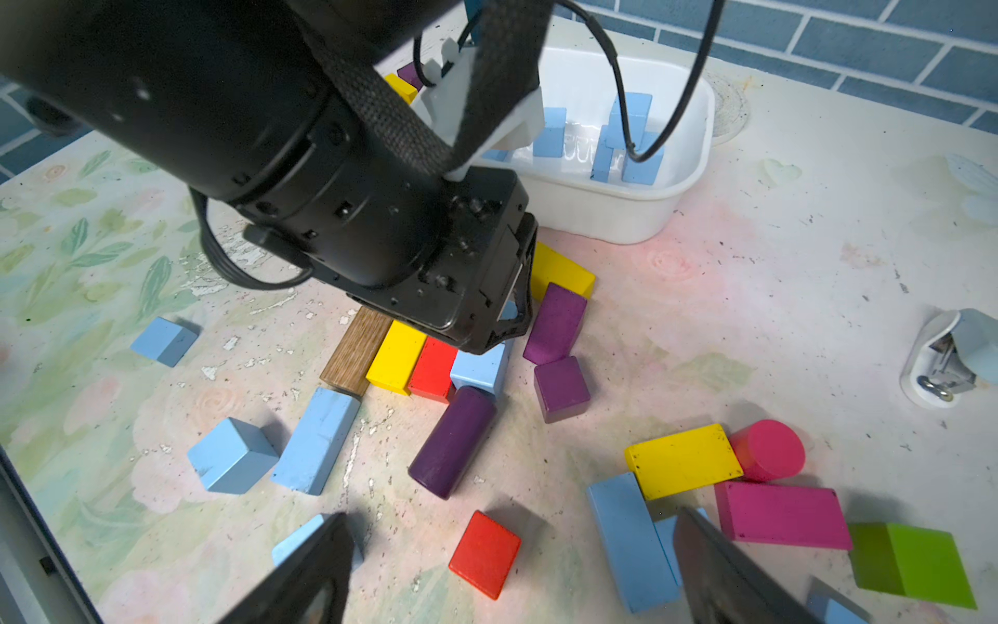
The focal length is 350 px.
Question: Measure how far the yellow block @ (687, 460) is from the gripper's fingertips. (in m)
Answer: Approx. 0.160 m

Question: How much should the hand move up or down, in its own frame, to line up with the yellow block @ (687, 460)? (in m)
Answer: 0.074 m down

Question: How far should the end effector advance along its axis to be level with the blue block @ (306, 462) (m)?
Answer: Approx. 0.099 m

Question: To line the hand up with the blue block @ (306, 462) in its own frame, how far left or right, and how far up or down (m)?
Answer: 0.127 m to the left / 0.085 m down

